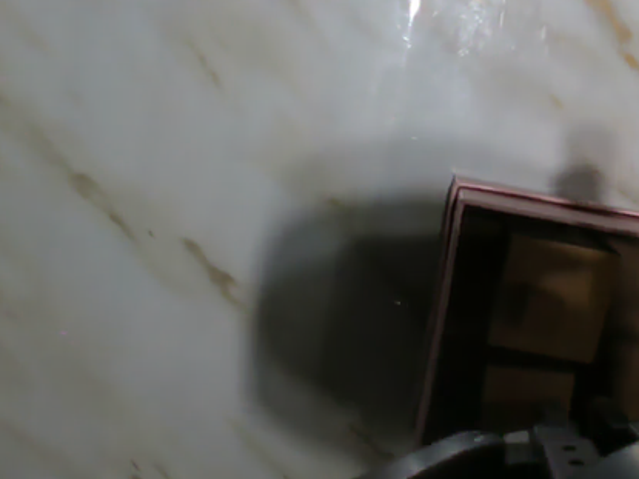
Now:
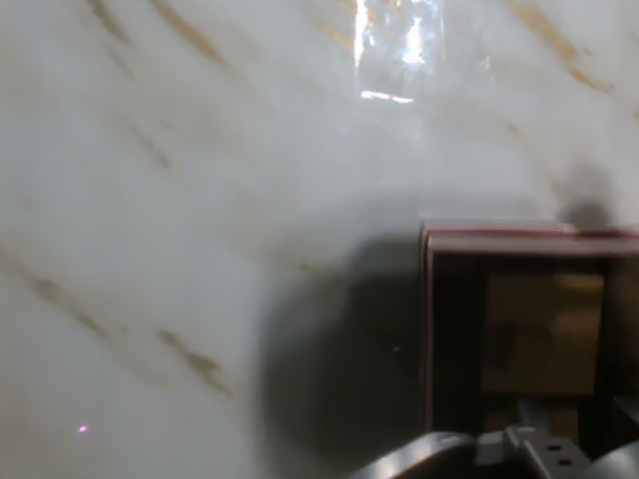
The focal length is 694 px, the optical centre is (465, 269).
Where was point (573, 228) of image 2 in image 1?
[598, 205]
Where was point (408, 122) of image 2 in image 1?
[454, 79]
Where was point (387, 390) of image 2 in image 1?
[393, 334]
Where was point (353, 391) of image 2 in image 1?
[361, 330]
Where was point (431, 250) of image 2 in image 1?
[462, 201]
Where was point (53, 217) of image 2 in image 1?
[98, 114]
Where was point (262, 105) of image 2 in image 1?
[318, 38]
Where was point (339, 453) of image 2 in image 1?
[338, 386]
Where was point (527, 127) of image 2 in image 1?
[570, 101]
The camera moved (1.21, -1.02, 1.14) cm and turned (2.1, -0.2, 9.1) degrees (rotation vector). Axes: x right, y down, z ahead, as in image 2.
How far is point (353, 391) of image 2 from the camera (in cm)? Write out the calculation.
Match in image 1: (361, 330)
Lens distortion: small
Without the rotation = (361, 330) rotated by (-2.1, 0.2, -9.1) degrees = (376, 371)
Parallax in x = 376 − 353 = 23 px
Pixels from centre = 376 − 465 = -89 px
Depth = (focal length × move right − pixels from centre × move ahead) ÷ parallax = (694 × 1.21 − (-89) × 1.14) ÷ 23 = (839.74 − (-101.46)) ÷ 23 = 941.2 ÷ 23 = 40.9 cm
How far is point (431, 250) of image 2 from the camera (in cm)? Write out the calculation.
Match in image 1: (462, 201)
Lens distortion: small
Without the rotation = (462, 201) rotated by (-2.1, 0.2, -9.1) degrees = (456, 228)
Parallax in x = 456 − 431 = 25 px
Pixels from centre = 456 − 465 = -9 px
Depth = (focal length × move right − pixels from centre × move ahead) ÷ parallax = (694 × 1.21 − (-9) × 1.14) ÷ 25 = (839.74 − (-10.26)) ÷ 25 = 850 ÷ 25 = 34.0 cm
